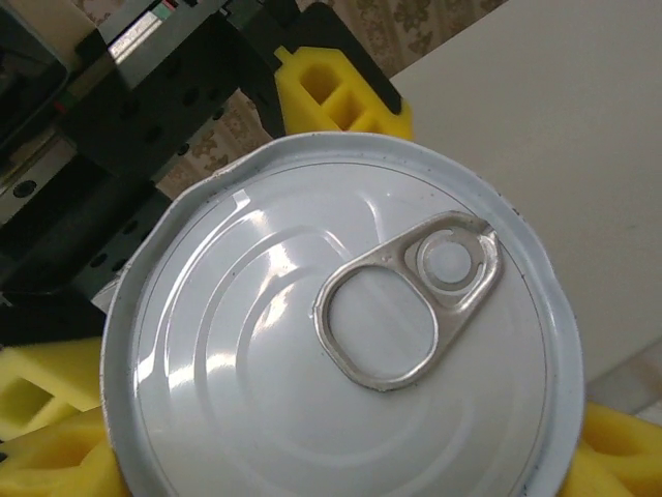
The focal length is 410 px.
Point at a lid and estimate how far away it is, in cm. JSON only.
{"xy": [341, 320], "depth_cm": 6.6}
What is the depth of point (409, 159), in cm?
7.3
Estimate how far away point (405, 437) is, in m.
0.061
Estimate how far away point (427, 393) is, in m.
0.062
